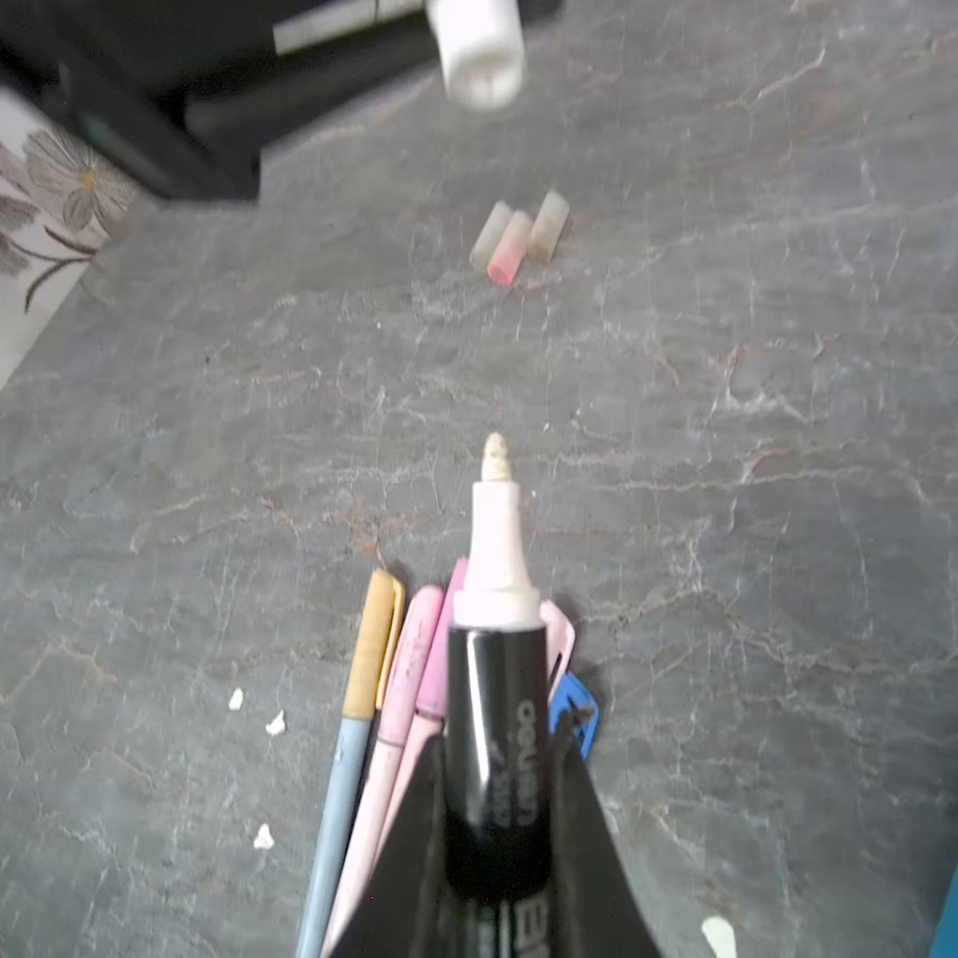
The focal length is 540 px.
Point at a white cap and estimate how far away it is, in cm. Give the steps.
Pixel: (480, 41)
Edge pixels: (440, 55), (524, 55)
Apparent size = 524 - 440 = 84 px
True size ~ 1.5 cm
Depth = focal length * true size / apparent size = 540 * 1.5 / 84 = 9.6 cm
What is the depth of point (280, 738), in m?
0.24
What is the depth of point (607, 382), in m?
0.25
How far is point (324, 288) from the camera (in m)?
0.37
